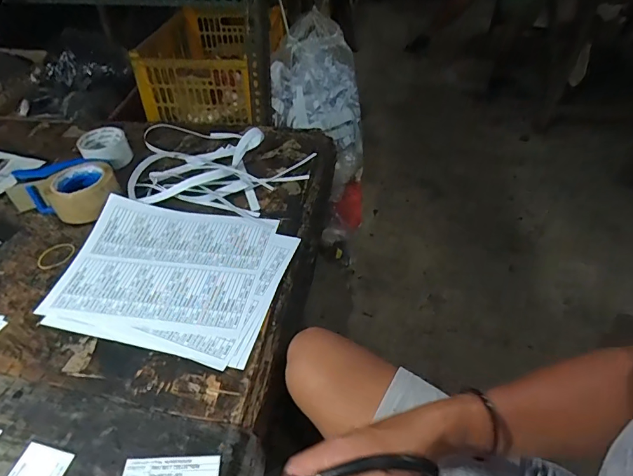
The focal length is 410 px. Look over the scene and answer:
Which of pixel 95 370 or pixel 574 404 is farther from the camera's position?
pixel 95 370

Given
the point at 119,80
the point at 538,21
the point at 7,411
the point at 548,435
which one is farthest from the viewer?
the point at 538,21

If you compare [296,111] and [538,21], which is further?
[538,21]

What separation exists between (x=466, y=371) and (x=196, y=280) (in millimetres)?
1011

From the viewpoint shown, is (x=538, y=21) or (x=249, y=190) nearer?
(x=249, y=190)

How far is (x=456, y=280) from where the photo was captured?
5.128 feet

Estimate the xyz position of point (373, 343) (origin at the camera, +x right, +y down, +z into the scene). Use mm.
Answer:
(178, 331, 1298)

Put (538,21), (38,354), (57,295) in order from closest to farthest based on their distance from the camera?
(38,354)
(57,295)
(538,21)

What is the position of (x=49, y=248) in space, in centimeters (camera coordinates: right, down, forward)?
(-40.2, 1.6, 62.6)

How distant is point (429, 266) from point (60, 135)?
4.079ft

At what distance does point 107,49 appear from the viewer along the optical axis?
3.624ft

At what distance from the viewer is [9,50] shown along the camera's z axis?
1299mm

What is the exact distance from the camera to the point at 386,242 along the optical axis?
1.758 meters

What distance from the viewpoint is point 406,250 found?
1.708 m

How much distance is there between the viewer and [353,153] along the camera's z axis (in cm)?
103.1

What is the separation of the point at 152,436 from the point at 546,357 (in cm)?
125.4

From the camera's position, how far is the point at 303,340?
0.502 meters

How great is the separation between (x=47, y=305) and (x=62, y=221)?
166 millimetres

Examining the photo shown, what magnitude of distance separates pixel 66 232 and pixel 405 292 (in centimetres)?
110.7

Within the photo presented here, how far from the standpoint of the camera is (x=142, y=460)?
397mm

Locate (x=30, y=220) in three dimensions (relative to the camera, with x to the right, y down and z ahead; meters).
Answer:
(-0.465, -0.028, 0.676)

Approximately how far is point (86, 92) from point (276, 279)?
90.5 cm

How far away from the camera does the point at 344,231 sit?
1068mm
